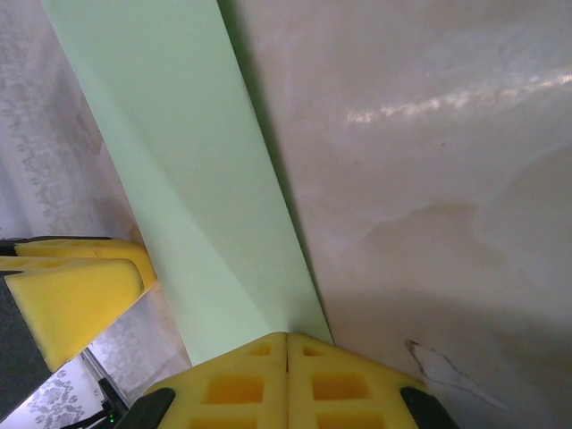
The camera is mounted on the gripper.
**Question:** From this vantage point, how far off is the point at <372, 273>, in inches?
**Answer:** I'd estimate 2.6 in.

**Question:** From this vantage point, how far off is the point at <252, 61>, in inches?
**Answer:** I'd estimate 2.7 in.

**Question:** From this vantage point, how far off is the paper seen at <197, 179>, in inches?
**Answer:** I'd estimate 3.9 in.

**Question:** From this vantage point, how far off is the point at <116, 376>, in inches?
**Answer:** I'd estimate 15.7 in.

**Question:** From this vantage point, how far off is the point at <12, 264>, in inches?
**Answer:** I'd estimate 5.0 in.

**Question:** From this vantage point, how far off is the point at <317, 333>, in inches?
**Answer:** I'd estimate 3.3 in.

